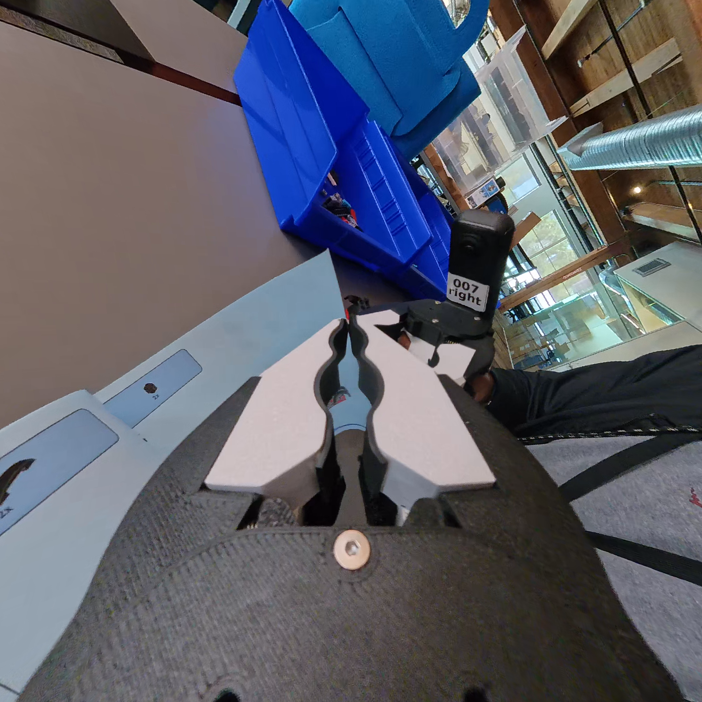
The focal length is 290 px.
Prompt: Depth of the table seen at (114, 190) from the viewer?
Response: 7.7 inches.

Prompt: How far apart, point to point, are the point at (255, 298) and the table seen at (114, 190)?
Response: 4.4 inches.

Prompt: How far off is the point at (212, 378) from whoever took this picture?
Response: 7.4 inches.

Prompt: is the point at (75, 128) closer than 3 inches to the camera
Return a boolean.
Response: False

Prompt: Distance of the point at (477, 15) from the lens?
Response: 17.8 inches.

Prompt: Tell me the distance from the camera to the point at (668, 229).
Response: 175.7 inches.

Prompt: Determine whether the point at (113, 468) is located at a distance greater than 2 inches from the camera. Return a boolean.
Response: True

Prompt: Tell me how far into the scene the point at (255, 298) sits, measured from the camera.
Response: 9.7 inches.

